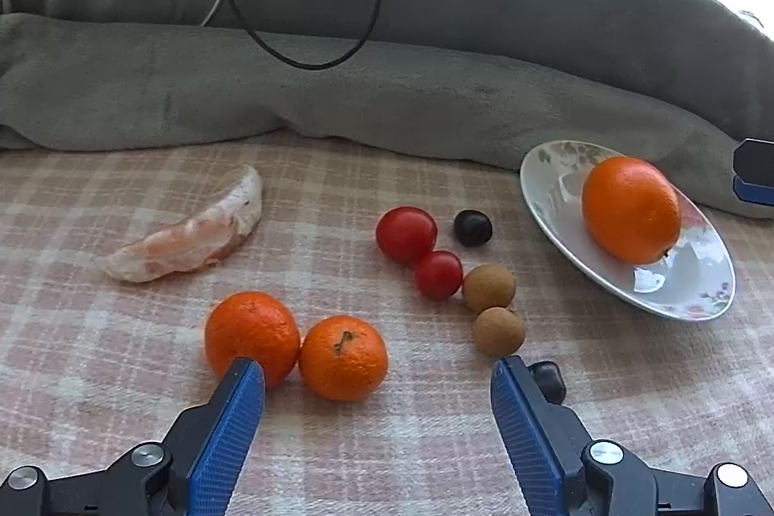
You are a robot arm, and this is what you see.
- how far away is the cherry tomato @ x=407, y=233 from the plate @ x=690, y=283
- 20.9 centimeters
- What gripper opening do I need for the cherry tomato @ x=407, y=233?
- 3.2 centimeters
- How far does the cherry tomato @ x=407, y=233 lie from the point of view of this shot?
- 24.2 centimeters
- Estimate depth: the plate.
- 26.7 centimeters
